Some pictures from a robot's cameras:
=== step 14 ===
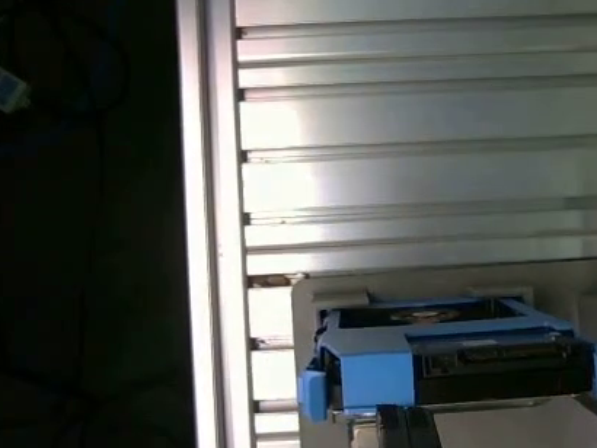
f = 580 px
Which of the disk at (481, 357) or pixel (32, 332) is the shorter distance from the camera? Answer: The disk at (481, 357)
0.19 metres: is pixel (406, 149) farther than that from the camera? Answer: Yes
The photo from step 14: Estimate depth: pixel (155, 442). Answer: 1.240 metres
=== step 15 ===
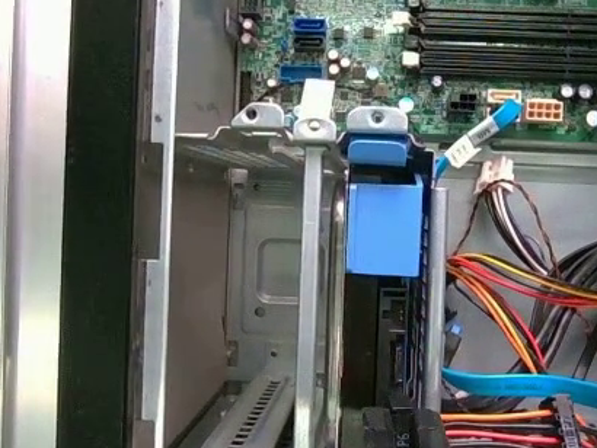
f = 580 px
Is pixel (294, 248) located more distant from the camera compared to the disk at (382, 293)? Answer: Yes
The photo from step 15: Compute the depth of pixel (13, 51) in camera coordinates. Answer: 0.346 metres
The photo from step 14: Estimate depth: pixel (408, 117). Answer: 0.365 metres
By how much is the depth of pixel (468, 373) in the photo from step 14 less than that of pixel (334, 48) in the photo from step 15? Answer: 0.091 metres
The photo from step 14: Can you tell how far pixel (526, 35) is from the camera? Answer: 0.358 metres
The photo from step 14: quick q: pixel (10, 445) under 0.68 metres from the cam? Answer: No
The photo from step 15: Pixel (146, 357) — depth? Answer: 0.163 metres
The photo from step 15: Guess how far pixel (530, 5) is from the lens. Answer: 0.285 metres
